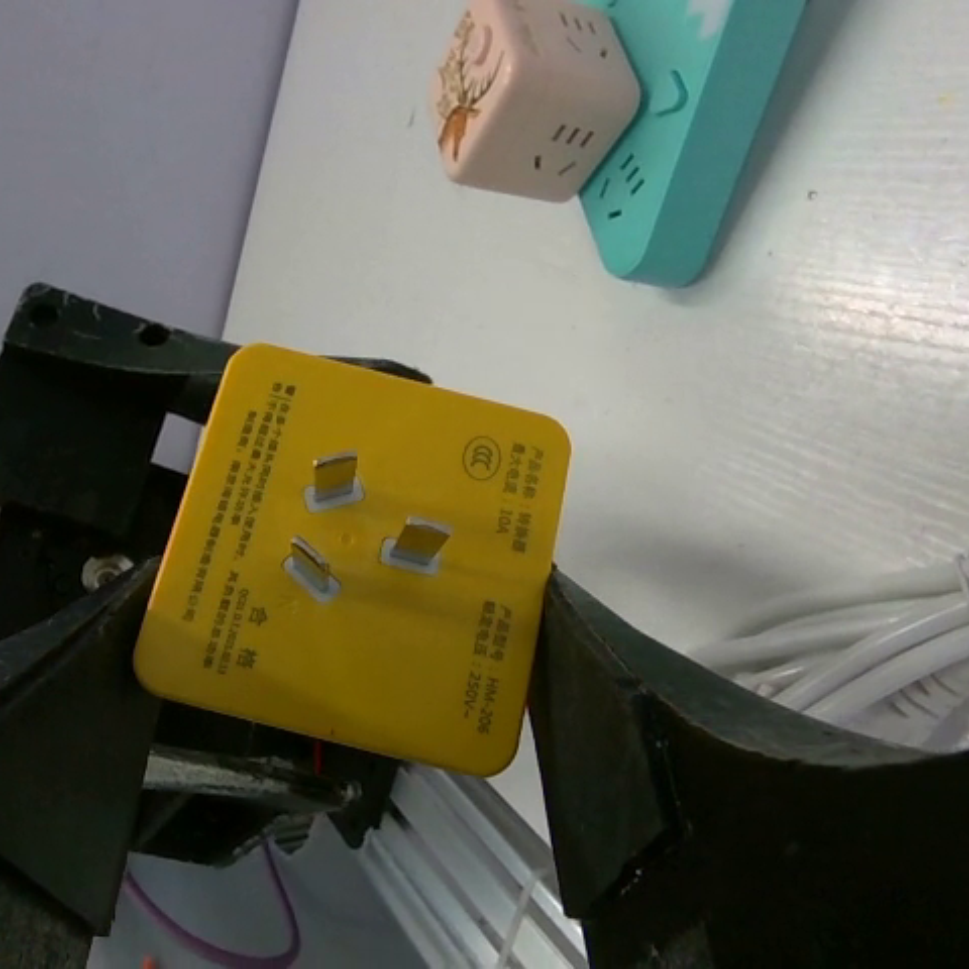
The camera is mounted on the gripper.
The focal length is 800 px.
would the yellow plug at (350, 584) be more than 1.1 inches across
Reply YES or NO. YES.
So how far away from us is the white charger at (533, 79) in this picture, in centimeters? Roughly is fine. 27 centimeters.
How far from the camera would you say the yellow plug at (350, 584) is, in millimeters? 122 millimeters.
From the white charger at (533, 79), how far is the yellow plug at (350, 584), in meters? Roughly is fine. 0.22 meters.
